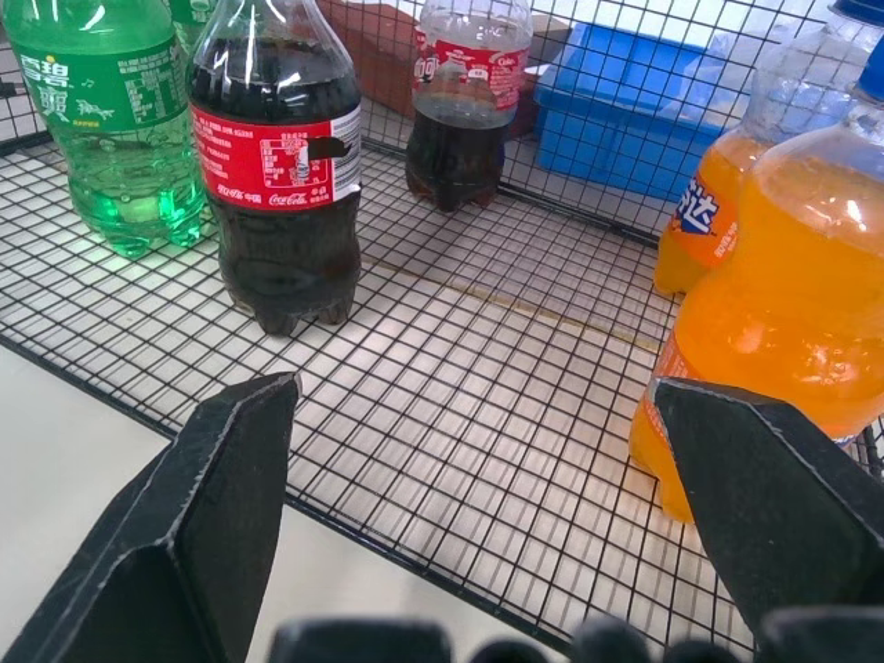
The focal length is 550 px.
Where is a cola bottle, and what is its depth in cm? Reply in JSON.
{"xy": [271, 79], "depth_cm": 19.1}
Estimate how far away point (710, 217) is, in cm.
27.4
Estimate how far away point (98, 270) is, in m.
0.28
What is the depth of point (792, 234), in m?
0.14
